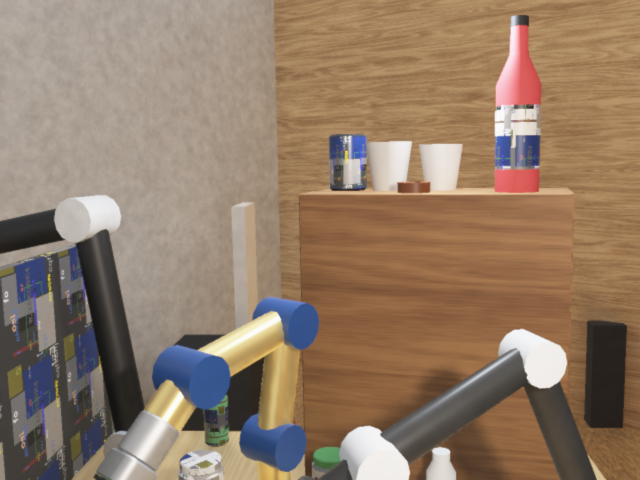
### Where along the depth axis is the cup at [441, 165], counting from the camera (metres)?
approximately 1.27 m

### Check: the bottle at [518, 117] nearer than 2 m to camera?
yes

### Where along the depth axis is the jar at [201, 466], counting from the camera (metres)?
approximately 1.09 m

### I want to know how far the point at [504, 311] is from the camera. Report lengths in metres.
approximately 1.16 m

